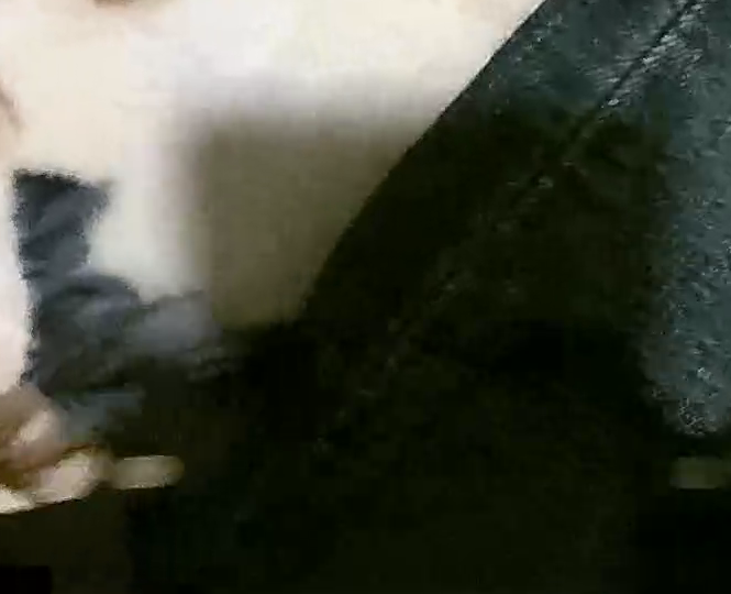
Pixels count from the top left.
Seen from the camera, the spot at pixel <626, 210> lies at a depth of 3 in.
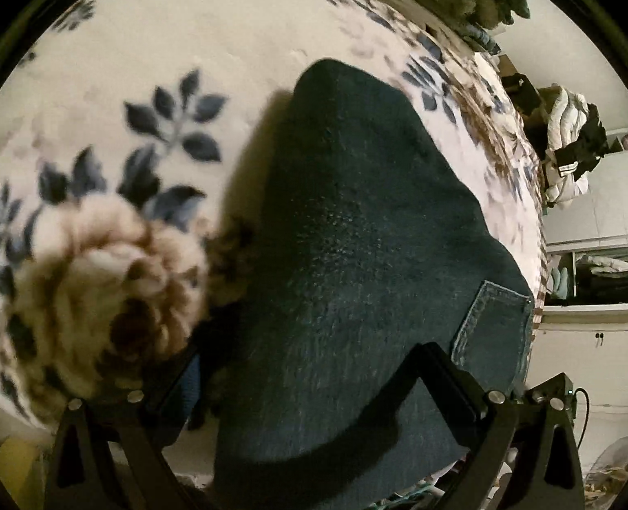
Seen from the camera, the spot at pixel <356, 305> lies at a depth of 4 in.
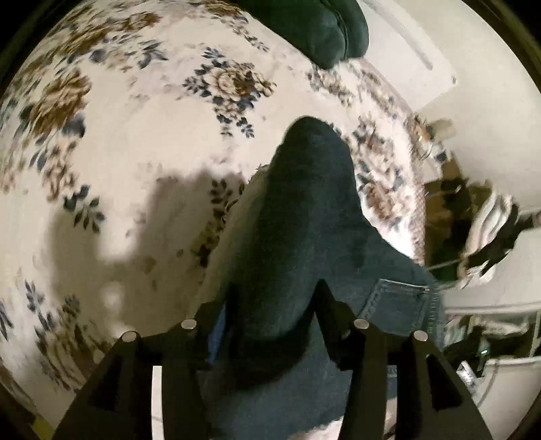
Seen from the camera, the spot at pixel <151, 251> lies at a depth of 10 in.
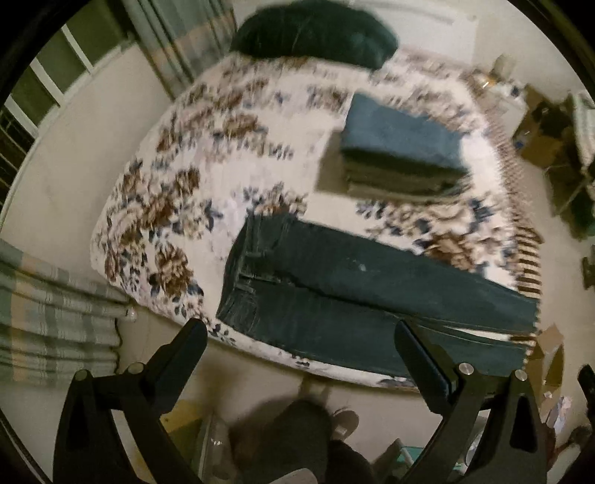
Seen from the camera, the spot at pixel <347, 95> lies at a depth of 29 in.
